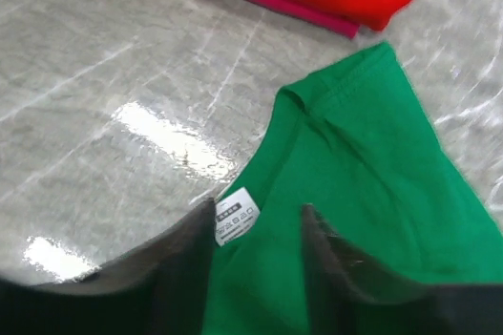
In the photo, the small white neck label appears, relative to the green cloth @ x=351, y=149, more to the left.
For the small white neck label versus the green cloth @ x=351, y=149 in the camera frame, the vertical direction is down.
